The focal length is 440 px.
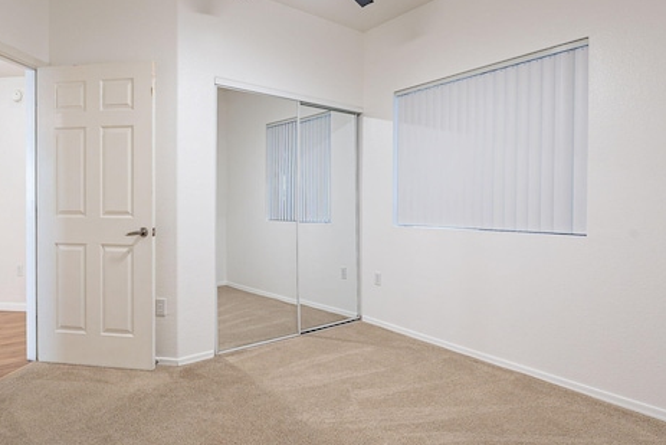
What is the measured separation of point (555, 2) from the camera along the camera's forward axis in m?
2.85

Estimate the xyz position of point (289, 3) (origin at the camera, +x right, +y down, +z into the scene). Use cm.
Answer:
(-37, -186, 363)

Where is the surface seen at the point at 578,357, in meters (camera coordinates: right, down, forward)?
(1.52, 0.84, 2.82)

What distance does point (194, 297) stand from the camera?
10.5ft

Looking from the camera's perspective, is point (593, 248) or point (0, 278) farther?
point (0, 278)

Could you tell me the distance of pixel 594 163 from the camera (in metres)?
2.73

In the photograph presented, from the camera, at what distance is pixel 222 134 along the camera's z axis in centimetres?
354

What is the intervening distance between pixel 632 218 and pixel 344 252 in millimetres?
2396

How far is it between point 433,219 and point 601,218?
1.31 metres

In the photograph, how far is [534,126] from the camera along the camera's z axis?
3079 millimetres

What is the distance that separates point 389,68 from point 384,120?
0.47 meters

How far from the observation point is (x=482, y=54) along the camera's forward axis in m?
3.28

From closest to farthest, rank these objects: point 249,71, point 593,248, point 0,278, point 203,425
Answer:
point 203,425
point 593,248
point 249,71
point 0,278

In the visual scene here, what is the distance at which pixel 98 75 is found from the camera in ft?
9.71

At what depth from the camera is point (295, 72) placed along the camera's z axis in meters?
3.78

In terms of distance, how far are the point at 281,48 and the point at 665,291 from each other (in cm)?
316

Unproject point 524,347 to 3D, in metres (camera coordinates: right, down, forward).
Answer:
(1.31, 0.86, 3.11)

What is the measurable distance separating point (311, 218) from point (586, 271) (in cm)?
221

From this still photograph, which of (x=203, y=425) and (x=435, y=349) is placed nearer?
(x=203, y=425)

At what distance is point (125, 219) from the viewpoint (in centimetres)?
300

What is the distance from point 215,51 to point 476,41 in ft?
6.54

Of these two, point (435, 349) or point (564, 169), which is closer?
point (564, 169)

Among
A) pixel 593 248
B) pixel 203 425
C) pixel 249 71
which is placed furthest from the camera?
pixel 249 71
